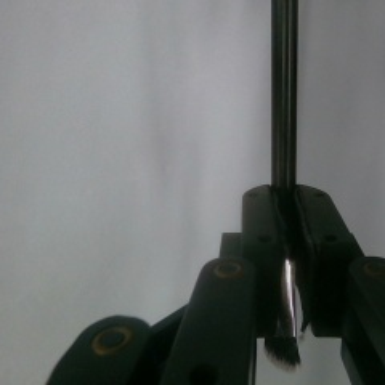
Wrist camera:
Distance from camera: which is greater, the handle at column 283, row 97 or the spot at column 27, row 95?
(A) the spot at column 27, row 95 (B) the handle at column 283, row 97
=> A
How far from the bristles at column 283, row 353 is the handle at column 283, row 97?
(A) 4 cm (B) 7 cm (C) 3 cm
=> B
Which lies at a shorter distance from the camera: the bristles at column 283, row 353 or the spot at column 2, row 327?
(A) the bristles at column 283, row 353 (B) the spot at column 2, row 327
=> A
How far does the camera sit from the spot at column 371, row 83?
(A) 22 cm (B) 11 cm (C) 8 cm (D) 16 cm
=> D
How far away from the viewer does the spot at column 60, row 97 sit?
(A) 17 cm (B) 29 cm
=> A
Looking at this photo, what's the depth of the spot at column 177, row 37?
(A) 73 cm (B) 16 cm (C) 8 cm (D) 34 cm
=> B
